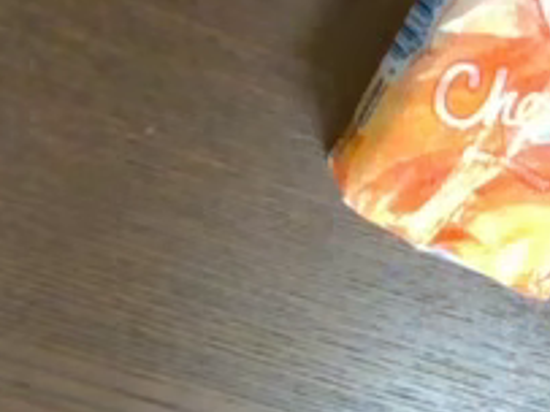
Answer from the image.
### Which sits in front relative to the camera, the surface at (391,348) or the surface at (174,98)?
surface at (174,98)

### What is the distance between the camera and the surface at (521,299)? In centimetres, please. Number only.
23.1

### Compute the depth of the surface at (193,288) in camera coordinates. In centimetres, please. Number only.
22.6

### How far off is the surface at (182,172) from whoever took this picture? In centimetres, please. Number only.
21.1

### Give me the range from the camera to the surface at (47,296). In centimetres, please. Number only.
22.6

### Depth to the surface at (399,153), please. In centimetres, please. Number only.
18.3

### Could you work out the distance between the surface at (521,299) and the surface at (47,296)? In centimetres, please. Number only.
11.9

